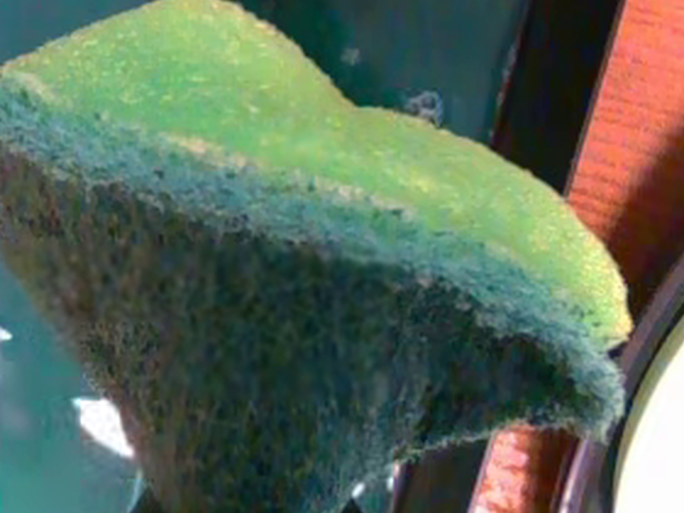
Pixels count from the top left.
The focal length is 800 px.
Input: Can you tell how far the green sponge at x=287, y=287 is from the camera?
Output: The range from the camera to the green sponge at x=287, y=287 is 6.5 cm.
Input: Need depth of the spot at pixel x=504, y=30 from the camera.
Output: The distance from the camera to the spot at pixel x=504, y=30 is 19.3 cm.
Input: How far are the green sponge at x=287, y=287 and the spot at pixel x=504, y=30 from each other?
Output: In the real scene, the green sponge at x=287, y=287 and the spot at pixel x=504, y=30 are separated by 14.7 cm, point to point.
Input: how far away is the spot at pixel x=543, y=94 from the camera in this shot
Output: The distance between the lens and the spot at pixel x=543, y=94 is 18.5 cm.
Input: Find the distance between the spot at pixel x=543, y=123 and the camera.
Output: The camera sees the spot at pixel x=543, y=123 at a depth of 18.3 cm.
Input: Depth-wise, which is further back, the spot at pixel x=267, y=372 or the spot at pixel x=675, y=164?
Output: Of the spot at pixel x=267, y=372 and the spot at pixel x=675, y=164, the one with the larger depth is the spot at pixel x=675, y=164.
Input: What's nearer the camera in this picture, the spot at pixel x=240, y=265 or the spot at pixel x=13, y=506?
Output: Between the spot at pixel x=240, y=265 and the spot at pixel x=13, y=506, the one that comes first in depth is the spot at pixel x=240, y=265.
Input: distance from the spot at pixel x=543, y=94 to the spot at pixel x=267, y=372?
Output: The distance of the spot at pixel x=543, y=94 from the spot at pixel x=267, y=372 is about 13.6 cm.
